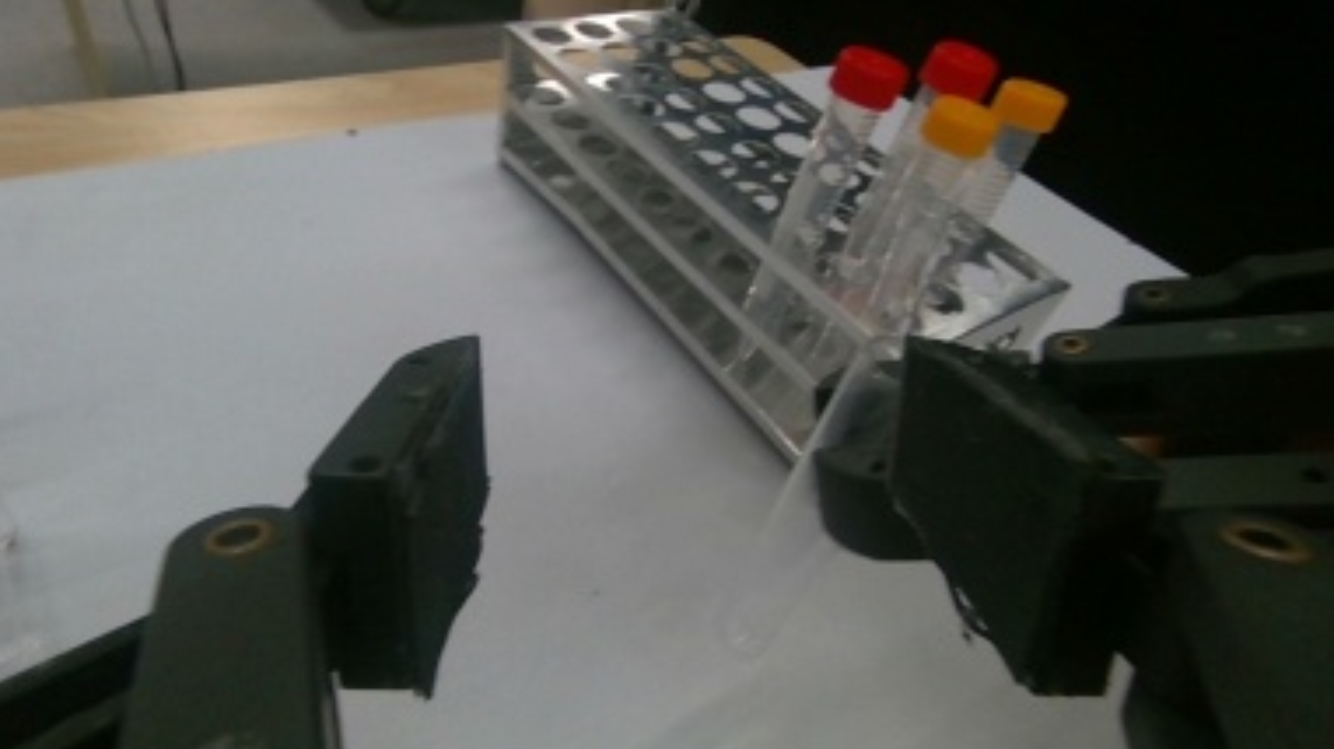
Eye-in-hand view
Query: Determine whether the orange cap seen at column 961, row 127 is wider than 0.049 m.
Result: no
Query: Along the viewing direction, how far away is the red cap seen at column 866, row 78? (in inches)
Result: 8.7 in
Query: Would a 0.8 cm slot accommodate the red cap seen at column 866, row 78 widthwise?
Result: no
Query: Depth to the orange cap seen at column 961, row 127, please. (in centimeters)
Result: 22.4 cm
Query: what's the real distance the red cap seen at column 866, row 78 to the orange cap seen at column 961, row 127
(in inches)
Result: 1.3 in
